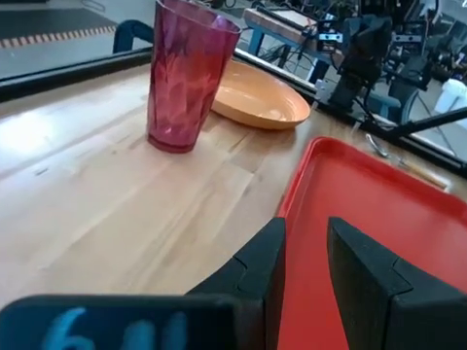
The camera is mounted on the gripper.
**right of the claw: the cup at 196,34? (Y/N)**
N.

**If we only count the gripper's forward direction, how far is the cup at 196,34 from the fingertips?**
Approximately 24.0 cm.

